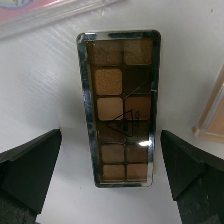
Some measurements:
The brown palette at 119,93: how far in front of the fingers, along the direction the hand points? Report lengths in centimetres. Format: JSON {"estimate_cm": 1.3}
